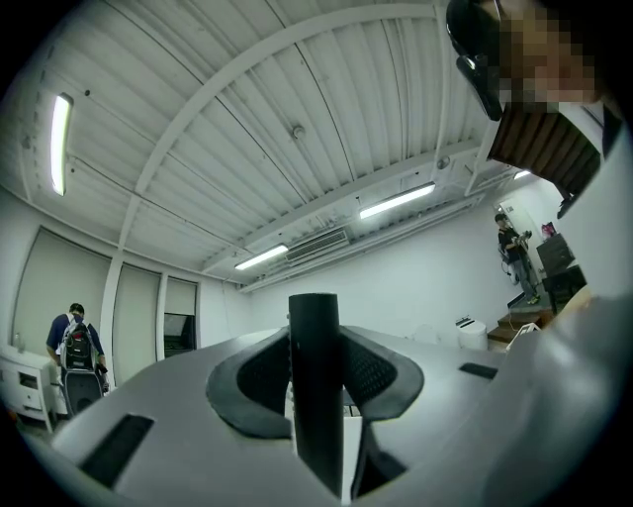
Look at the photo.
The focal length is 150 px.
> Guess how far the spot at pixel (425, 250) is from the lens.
In camera coordinates, the spot at pixel (425, 250) has a depth of 256.5 cm.
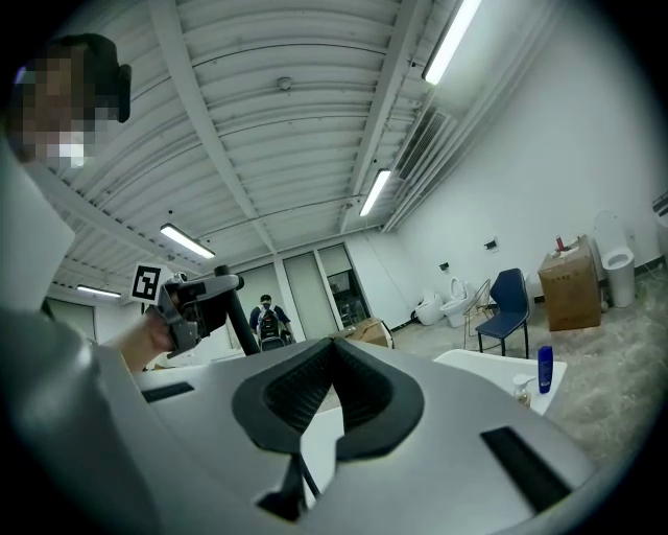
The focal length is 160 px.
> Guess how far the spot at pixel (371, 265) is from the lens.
In camera coordinates, the spot at pixel (371, 265) has a depth of 383.6 cm.
